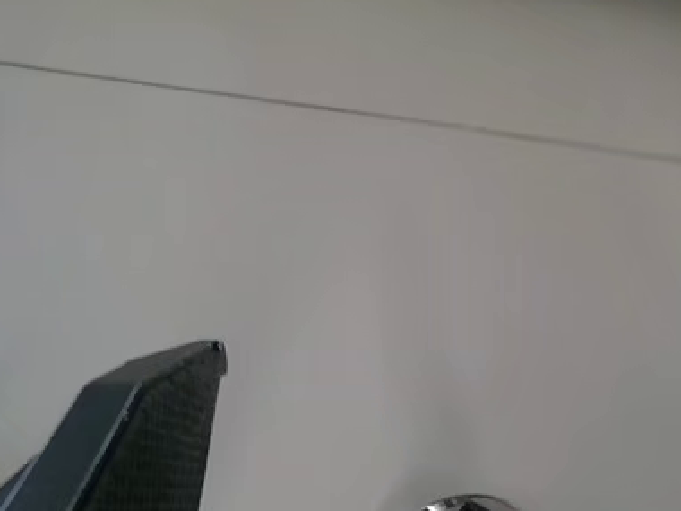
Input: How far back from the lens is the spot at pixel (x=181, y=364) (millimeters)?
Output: 86 millimeters
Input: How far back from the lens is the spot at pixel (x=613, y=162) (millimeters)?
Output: 326 millimeters
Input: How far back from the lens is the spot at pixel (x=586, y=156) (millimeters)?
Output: 327 millimeters
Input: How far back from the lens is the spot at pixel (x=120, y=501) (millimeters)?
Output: 66 millimeters
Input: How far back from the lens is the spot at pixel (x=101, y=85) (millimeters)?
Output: 321 millimeters
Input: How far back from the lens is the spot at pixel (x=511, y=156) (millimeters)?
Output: 320 millimeters
